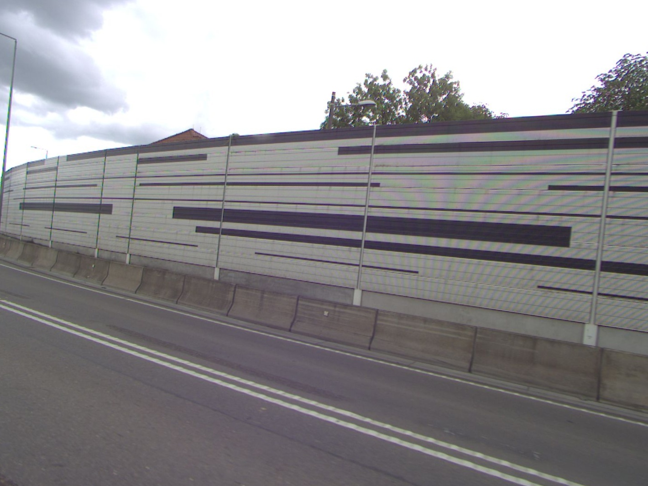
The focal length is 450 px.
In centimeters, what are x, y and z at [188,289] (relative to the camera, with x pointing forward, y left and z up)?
(1257, 384, -126)

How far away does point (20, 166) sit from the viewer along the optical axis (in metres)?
26.1

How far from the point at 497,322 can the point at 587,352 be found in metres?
2.14

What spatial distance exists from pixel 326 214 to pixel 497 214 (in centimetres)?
425

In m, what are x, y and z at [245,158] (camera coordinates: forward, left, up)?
(13.77, 2.41, 2.48)

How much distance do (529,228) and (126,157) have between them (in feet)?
48.1

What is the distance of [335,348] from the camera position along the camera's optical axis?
9198 mm

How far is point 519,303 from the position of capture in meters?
9.59

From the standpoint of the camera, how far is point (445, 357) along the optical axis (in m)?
8.70

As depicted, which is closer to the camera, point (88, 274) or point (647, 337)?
point (647, 337)

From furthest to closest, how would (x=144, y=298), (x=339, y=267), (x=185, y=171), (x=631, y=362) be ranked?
1. (x=185, y=171)
2. (x=144, y=298)
3. (x=339, y=267)
4. (x=631, y=362)

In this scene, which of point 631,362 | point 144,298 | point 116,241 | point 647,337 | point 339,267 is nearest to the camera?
point 631,362

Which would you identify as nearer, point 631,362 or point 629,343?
point 631,362

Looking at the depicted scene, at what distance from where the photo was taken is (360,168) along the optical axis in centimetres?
1162

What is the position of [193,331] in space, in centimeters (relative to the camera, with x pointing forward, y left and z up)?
(877, 260, -168)

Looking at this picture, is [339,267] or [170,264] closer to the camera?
[339,267]

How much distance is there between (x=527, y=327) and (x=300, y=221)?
6.13 m

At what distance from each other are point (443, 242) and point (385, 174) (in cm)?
219

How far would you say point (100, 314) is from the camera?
30.1ft

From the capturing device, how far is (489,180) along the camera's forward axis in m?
10.1

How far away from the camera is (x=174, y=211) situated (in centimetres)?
1549

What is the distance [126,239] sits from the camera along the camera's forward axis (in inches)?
669

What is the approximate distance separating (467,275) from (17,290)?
10903 mm
